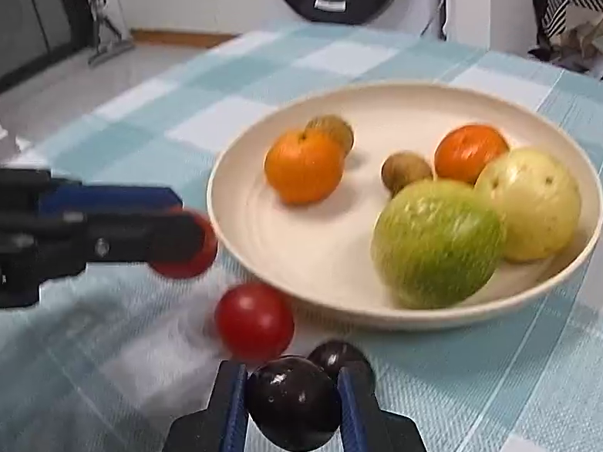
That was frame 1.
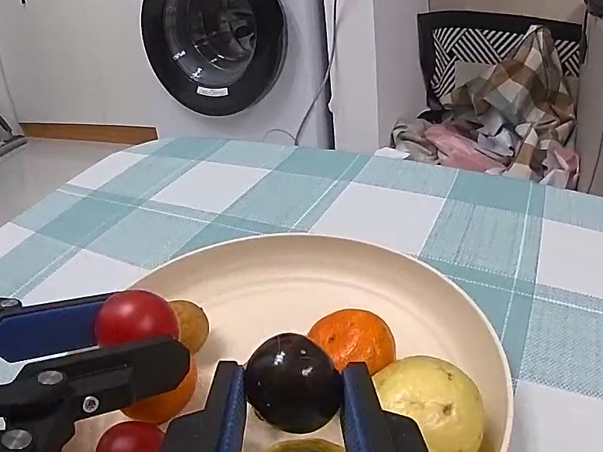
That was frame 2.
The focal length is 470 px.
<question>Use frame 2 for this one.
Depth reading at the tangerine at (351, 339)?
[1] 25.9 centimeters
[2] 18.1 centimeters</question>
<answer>2</answer>
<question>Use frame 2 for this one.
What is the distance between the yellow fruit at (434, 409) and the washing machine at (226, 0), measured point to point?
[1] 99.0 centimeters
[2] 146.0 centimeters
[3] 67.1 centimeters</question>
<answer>2</answer>
